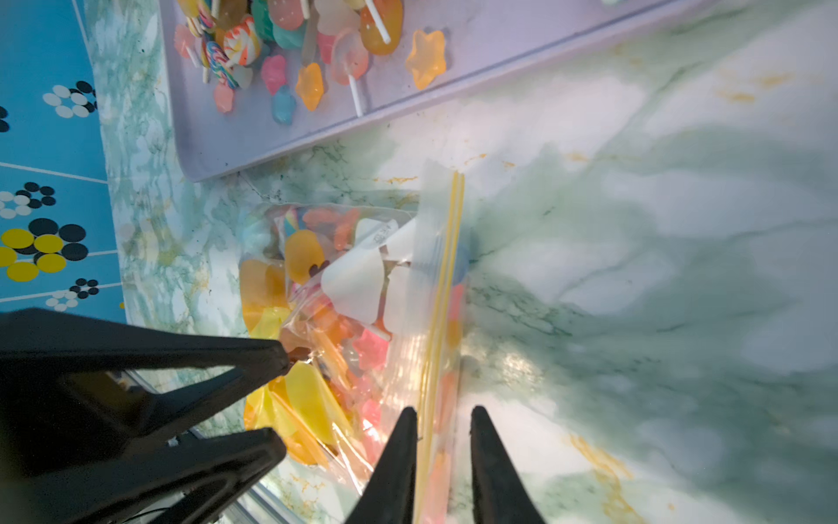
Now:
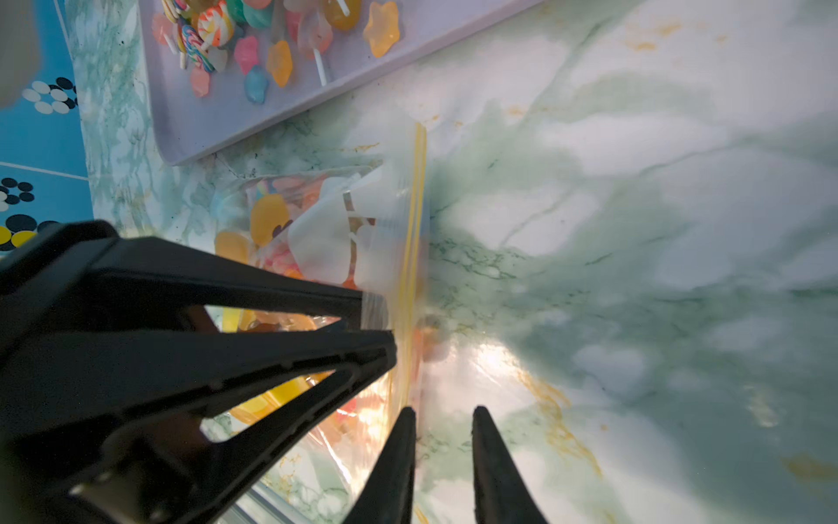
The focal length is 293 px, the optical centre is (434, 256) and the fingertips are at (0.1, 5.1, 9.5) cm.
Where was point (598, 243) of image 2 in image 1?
[672, 310]
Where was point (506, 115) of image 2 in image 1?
[566, 161]
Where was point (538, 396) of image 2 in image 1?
[594, 463]
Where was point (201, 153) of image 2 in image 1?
[225, 172]
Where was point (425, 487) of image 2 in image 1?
out of view
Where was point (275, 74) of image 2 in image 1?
[304, 97]
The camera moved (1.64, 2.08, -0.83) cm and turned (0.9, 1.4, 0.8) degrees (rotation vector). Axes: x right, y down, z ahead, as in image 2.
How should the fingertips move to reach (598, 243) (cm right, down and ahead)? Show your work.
Match in image 1: (672, 310)
Lens distortion: small
With the camera's turn undone = (672, 310) rotated by (-0.9, -1.4, -0.8) degrees = (662, 310)
Shift in y = 310 - 243 = 67 px
Pixels from centre = 310 - 256 = 54 px
Depth = (focal length * move down - pixels from centre * move ahead) / shift = (293 * 2.08 - 54 * (-0.83)) / 67 = (609.44 - (-44.82)) / 67 = 654.26 / 67 = 9.8 cm
Right of the camera = (x - centre x) * depth / focal length = (598 - 434) * 9.8 / 293 = 5.5 cm
Down from the camera = (y - centre y) * depth / focal length = (243 - 256) * 9.8 / 293 = -0.4 cm
Offset = (right, down, depth) - fingertips = (5.5, -0.4, 9.8) - (0.1, 5.1, 9.5) = (5.4, -5.5, 0.3) cm
Between the fingers? no
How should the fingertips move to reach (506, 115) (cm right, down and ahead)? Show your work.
Match in image 1: (566, 161)
Lens distortion: small
With the camera's turn undone = (566, 161) rotated by (-0.9, -1.4, -0.8) degrees = (556, 165)
Shift in x = 556 - 506 = 50 px
Pixels from centre = 556 - 434 = 122 px
Depth = (focal length * move right - pixels from centre * move ahead) / shift = (293 * 1.64 - 122 * (-0.83)) / 50 = (480.52 - (-101.26)) / 50 = 581.78 / 50 = 11.6 cm
Right of the camera ≈ 2.8 cm
Down from the camera ≈ -5.2 cm
Offset = (right, down, depth) - fingertips = (2.8, -5.2, 11.6) - (0.1, 5.1, 9.5) = (2.7, -10.3, 2.1) cm
Between the fingers? no
